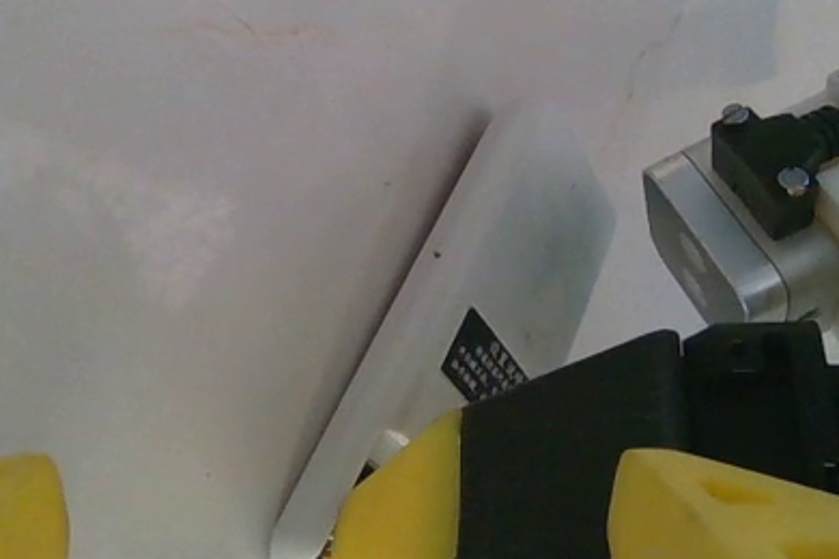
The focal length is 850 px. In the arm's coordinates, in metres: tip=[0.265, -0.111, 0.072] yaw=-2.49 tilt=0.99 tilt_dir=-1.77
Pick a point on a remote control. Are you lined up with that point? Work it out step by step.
Remote control: pixel (506, 246)
Spot straight below the gripper: (56, 439)
Error right in the image ~ 0.103 m
Error up in the image ~ 0.033 m
Image right, in the arm's axes = (cos(yaw), sin(yaw)) = (cos(-2.49), sin(-2.49)) = (-0.795, -0.606)
Image up, in the arm's axes = (-sin(yaw), cos(yaw)) = (0.606, -0.795)
Move = error right * image right + error up * image up = 0.103 * (-0.795, -0.606) + 0.033 * (0.606, -0.795) = (-0.062, -0.089) m
New position = tip + move = (0.265, -0.111) + (-0.062, -0.089) = (0.203, -0.200) m
Distance to move = sqrt((-0.062)**2 + (-0.089)**2) = 0.108 m
Lined up (within 0.02 m)? 0.108 >= 0.02, so no
